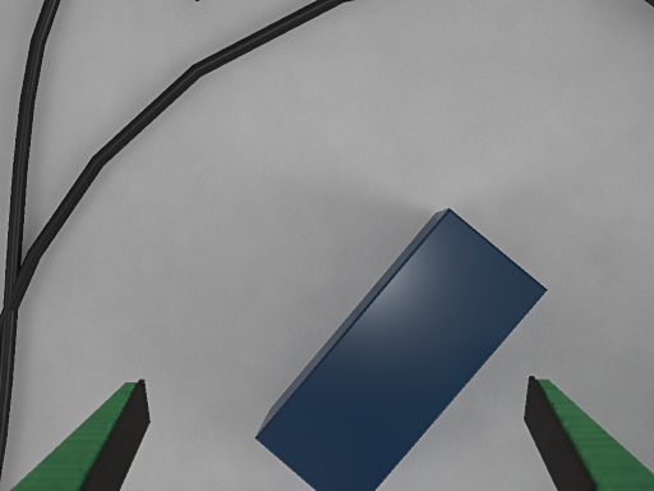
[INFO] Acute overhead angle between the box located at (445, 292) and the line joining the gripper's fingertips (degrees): 49
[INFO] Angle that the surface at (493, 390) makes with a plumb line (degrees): 90
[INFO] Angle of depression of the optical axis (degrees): 87
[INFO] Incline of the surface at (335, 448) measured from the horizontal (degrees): 0
